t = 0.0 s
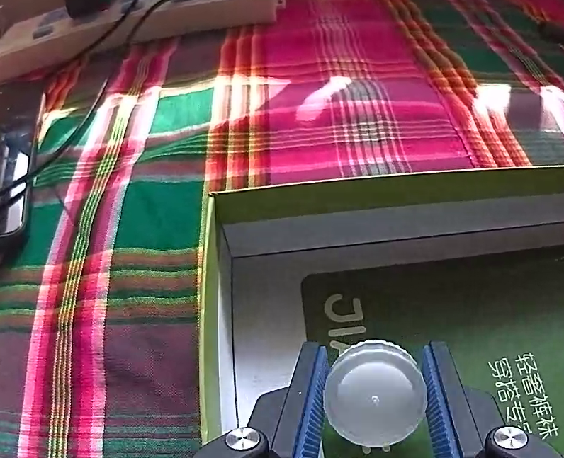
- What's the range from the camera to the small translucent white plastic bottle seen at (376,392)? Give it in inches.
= 3.9
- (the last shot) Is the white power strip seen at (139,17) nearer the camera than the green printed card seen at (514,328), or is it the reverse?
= green printed card
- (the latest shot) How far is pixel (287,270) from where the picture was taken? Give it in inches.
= 6.4
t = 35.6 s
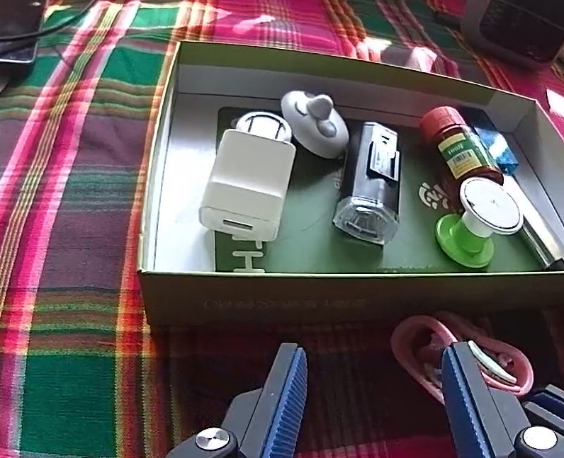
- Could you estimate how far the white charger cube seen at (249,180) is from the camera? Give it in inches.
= 7.0
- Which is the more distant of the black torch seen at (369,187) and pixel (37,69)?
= pixel (37,69)
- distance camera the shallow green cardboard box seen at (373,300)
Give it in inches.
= 6.2
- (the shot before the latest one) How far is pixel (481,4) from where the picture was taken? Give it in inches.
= 13.3
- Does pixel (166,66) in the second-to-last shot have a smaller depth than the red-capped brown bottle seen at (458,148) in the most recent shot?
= No.
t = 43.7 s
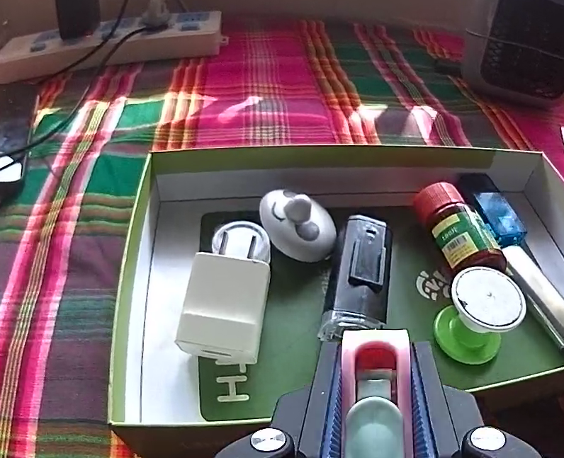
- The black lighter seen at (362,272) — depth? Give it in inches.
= 7.4
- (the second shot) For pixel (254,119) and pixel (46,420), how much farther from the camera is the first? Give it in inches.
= 3.3
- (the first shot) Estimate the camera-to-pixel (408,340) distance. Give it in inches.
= 5.5
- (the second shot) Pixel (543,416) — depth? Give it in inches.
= 4.9
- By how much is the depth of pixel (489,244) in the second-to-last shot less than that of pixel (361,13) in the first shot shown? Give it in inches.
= 4.3
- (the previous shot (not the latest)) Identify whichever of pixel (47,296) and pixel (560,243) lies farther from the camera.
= pixel (560,243)
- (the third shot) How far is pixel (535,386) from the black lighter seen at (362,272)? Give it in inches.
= 3.5
